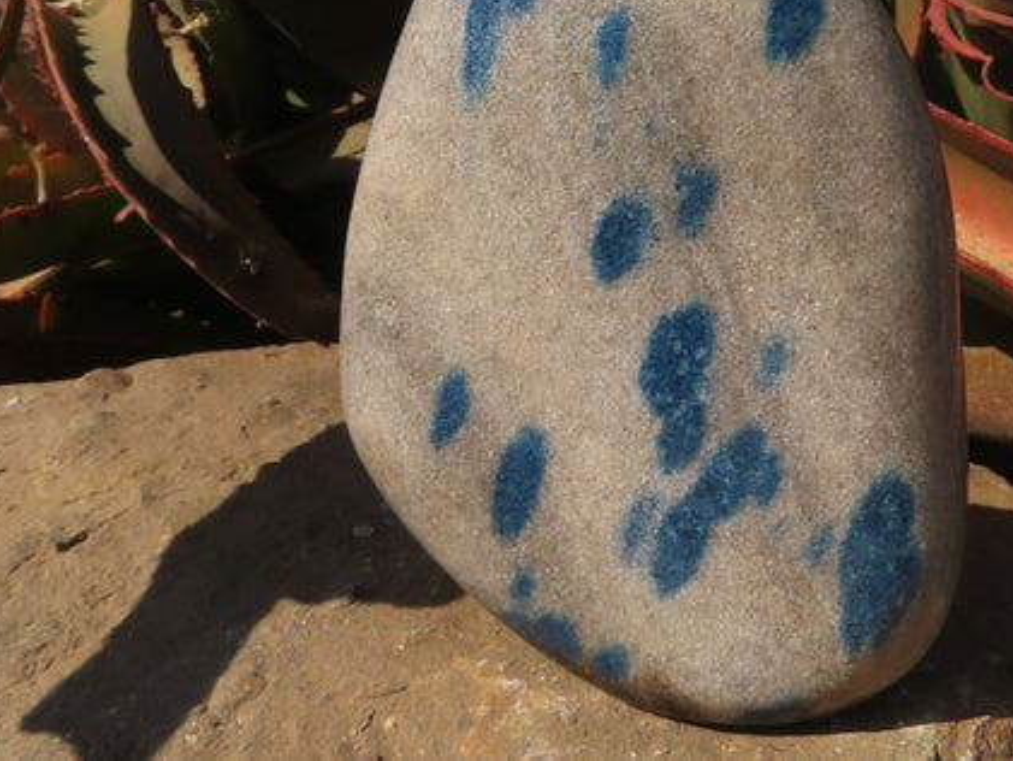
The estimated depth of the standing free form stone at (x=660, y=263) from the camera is 385 millimeters.
